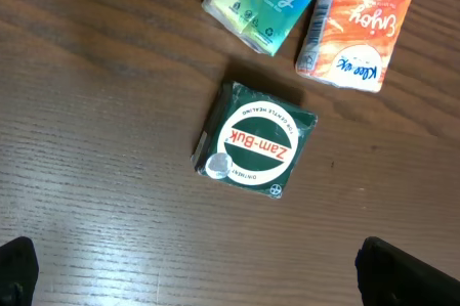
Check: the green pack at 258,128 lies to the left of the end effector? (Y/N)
N
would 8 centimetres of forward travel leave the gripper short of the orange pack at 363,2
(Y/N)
Y
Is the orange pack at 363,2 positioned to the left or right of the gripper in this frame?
right
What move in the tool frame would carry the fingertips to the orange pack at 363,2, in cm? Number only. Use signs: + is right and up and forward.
10.3, 5.9, 14.6
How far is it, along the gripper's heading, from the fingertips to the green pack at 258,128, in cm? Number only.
11.7
